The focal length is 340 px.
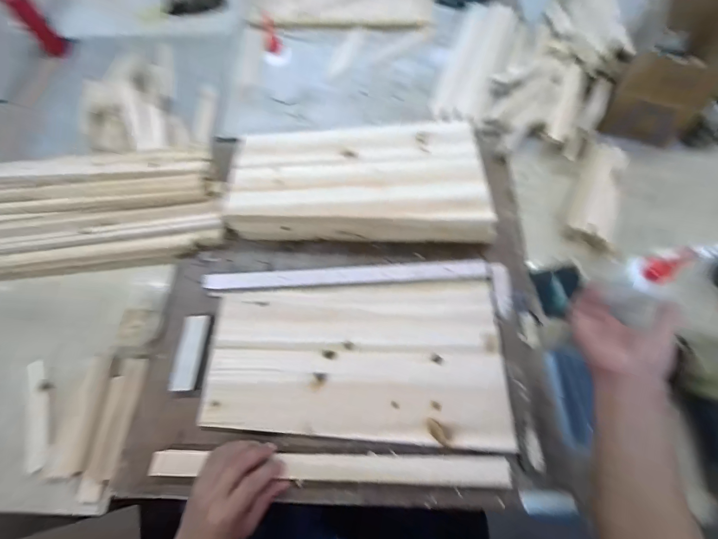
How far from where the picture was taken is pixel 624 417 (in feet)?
1.187

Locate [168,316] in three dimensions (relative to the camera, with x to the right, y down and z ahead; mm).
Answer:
(-310, 76, 550)

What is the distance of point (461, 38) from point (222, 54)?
556 millimetres

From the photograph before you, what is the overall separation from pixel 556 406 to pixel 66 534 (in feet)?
3.623

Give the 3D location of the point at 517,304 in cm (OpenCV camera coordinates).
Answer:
(24.4, 5.4, 52.3)

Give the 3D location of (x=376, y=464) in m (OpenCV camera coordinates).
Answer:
(0.023, 0.258, 0.448)

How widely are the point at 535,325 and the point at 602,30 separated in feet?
1.992

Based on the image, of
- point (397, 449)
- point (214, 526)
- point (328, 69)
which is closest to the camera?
point (214, 526)

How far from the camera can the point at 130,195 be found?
62.0 cm

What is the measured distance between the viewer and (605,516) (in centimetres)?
35.1

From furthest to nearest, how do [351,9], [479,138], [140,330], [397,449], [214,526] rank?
[351,9] → [479,138] → [140,330] → [397,449] → [214,526]

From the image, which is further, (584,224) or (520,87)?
(520,87)

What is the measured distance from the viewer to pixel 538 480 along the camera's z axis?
1.405 ft

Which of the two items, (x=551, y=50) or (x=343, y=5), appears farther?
(x=343, y=5)

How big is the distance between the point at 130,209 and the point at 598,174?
32.75 inches

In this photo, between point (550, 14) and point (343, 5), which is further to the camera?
point (343, 5)

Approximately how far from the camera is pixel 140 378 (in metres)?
0.511

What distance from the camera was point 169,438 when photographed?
48.9 centimetres

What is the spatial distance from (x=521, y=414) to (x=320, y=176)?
46.9 cm

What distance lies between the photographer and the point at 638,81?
621 millimetres

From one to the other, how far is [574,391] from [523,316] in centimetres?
11.7

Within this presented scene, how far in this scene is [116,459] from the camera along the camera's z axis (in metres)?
0.469

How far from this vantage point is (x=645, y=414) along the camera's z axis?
14.01 inches
